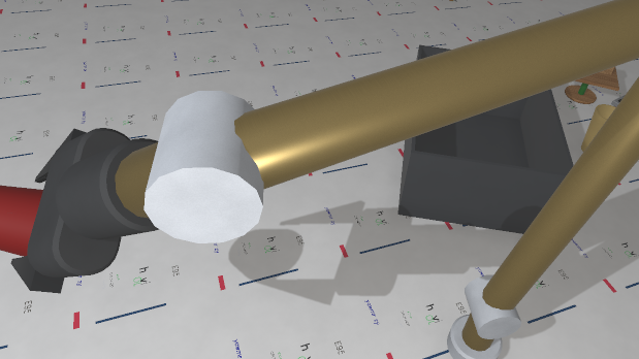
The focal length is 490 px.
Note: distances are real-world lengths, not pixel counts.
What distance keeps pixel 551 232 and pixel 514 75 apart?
316 millimetres

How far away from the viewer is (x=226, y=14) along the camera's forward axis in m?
1.57

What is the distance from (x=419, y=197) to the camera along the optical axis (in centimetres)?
94.9

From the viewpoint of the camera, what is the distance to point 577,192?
0.52m

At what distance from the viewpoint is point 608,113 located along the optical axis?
1113 mm

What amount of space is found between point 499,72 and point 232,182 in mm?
184

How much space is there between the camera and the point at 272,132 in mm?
286

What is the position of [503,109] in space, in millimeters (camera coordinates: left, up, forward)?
(-474, 180, 1225)

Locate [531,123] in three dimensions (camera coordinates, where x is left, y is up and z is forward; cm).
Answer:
(-50.7, 13.5, 113.3)

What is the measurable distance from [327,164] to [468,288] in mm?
498

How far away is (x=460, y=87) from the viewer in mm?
306

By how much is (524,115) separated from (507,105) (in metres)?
0.05

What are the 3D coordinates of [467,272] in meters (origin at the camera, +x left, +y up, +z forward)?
(-0.274, -0.173, 0.898)

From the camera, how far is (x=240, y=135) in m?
0.28

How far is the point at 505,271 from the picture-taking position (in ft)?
2.10

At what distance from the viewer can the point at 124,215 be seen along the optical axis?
0.33 metres
